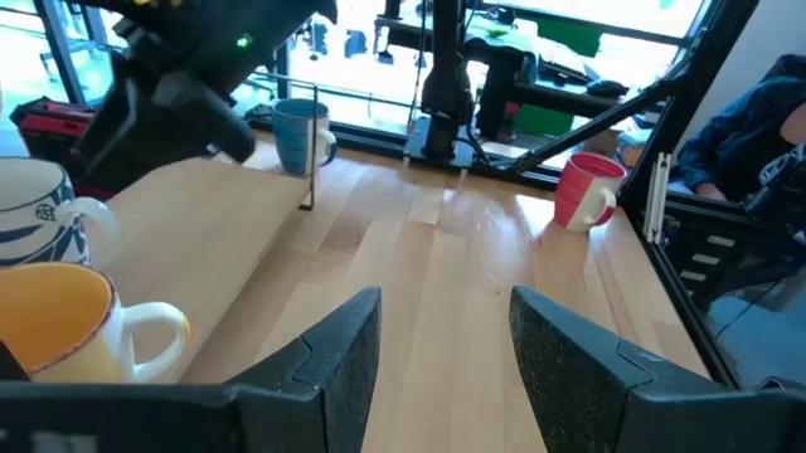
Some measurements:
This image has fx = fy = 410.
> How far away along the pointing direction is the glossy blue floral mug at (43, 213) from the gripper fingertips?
approx. 17.4 cm
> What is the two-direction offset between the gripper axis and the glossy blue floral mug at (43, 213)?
left by 26.7 cm / down by 3.0 cm
